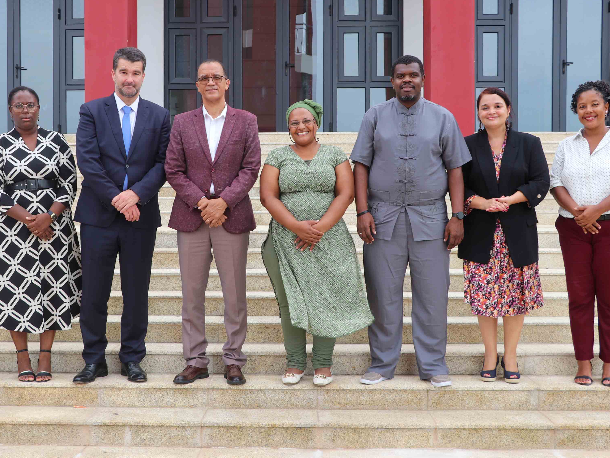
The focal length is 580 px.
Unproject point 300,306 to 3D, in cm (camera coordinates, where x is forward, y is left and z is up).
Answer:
(352, 3, -47)

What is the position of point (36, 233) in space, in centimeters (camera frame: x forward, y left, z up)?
(350, 167, -3)

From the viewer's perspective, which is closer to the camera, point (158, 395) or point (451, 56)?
point (158, 395)

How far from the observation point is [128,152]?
3.62m

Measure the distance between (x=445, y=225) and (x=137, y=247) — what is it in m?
1.97

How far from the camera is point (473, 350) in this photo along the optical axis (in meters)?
3.95

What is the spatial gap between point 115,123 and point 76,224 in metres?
2.31

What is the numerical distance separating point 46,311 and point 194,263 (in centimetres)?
99

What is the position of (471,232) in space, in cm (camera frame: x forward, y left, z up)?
(373, -105, -2)

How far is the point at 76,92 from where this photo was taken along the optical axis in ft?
31.5

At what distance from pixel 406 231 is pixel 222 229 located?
1.16 m

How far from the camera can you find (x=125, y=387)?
3495mm

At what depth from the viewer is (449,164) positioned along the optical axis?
369 centimetres

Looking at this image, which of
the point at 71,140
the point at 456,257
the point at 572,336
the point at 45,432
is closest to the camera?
the point at 45,432

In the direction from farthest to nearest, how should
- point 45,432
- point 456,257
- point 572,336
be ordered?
point 456,257
point 572,336
point 45,432

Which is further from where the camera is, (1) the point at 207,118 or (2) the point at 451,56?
(2) the point at 451,56

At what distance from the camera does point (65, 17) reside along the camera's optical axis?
9.45m

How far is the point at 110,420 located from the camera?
326 cm

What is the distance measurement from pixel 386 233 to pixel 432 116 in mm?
807

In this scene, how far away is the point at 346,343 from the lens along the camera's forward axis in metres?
4.15

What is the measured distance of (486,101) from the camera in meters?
3.70

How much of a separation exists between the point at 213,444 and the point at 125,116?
2.10m

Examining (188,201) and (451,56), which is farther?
(451,56)
